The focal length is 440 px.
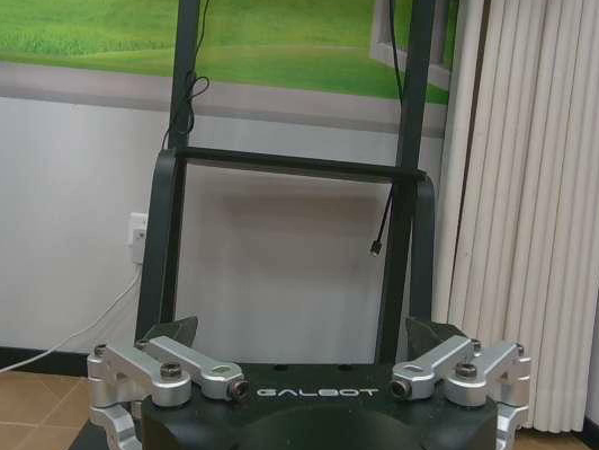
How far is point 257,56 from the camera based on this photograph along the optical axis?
1.075 metres

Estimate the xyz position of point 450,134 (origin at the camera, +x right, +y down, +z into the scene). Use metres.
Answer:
(0.345, -0.206, 1.018)

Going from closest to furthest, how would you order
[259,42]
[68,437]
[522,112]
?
[68,437], [522,112], [259,42]

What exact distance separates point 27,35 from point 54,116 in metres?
0.203

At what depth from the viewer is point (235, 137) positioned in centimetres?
109.1

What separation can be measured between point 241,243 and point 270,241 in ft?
0.243

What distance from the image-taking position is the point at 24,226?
1068 millimetres

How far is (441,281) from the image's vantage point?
1012mm

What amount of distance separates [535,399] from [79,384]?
1.076 metres

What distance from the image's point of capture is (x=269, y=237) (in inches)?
43.96

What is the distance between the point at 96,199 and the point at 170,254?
280mm

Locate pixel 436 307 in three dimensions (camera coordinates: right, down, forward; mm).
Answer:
(311, 188, 1018)

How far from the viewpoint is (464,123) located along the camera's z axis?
0.994m

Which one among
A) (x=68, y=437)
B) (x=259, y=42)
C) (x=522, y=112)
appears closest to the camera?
(x=68, y=437)

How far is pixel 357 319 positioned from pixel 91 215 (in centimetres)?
72.5

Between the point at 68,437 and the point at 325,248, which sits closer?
the point at 68,437

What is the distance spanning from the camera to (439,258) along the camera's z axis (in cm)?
101.9

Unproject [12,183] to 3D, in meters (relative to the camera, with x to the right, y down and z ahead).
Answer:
(-0.713, -0.104, 1.057)

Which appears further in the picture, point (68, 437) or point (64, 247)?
point (64, 247)

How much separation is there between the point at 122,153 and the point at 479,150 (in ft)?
2.759

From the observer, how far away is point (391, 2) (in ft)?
3.529

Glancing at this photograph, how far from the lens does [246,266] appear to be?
1119 mm

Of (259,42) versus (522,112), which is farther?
(259,42)
